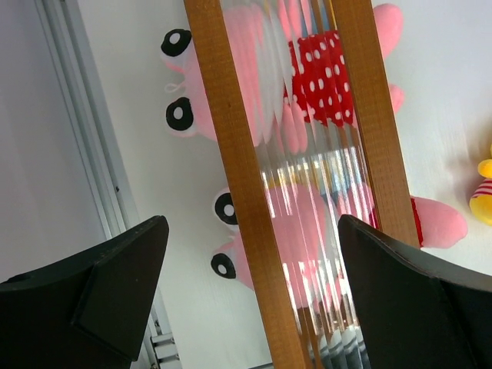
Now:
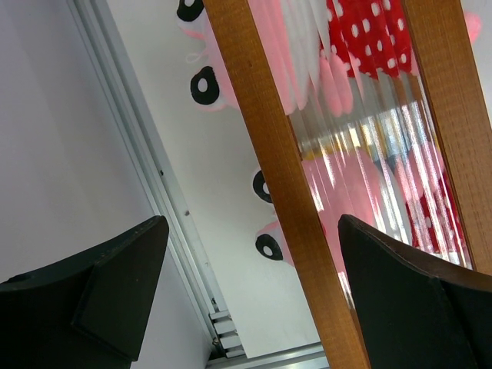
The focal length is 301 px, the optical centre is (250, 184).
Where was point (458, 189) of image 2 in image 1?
[382, 221]
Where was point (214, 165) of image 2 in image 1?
[173, 186]
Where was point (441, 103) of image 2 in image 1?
[373, 153]
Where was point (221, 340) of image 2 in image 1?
[160, 365]
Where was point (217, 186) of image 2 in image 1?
[173, 206]
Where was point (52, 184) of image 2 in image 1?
[0, 190]
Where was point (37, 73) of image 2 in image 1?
out of view
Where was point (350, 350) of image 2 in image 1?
[293, 354]
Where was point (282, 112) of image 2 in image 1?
[252, 146]
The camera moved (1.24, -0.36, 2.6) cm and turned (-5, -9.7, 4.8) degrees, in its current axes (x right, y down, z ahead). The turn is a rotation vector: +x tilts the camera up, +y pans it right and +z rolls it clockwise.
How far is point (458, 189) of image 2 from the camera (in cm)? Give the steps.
Match in image 1: (382, 221)
Lens distortion: small
Corrected for the turn = (382, 221) rotated by (5, 9.7, -4.8) degrees = (449, 182)
Shift in x = 449 − 458 = -9 px, too small to triangulate
Depth by eye ≈ 14.2 cm
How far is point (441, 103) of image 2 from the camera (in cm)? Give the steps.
Match in image 1: (373, 153)
Lens distortion: small
Corrected for the turn = (373, 153) rotated by (5, 9.7, -4.8) degrees = (435, 108)
Shift in x = 435 − 441 = -6 px, too small to triangulate
Depth by eye ≈ 13.6 cm
